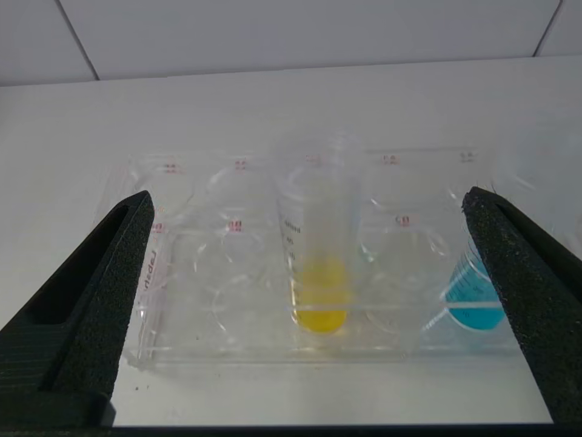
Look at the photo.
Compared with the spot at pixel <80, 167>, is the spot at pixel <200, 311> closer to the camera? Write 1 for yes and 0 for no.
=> 1
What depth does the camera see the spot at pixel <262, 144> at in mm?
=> ~305 millimeters
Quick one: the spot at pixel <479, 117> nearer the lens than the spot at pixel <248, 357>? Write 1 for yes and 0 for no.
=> 0
